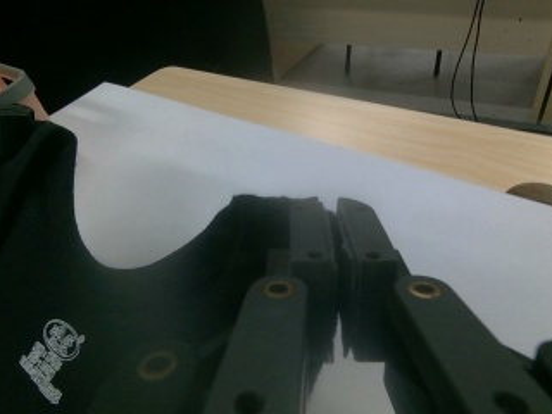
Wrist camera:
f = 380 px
Out of the surface at (x=494, y=256) and the surface at (x=482, y=90), the one further from the camera is the surface at (x=482, y=90).
The distance of the surface at (x=494, y=256) from the surface at (x=523, y=225) is about 3.3 cm.
The camera sees the surface at (x=504, y=299) at a depth of 19.5 cm.
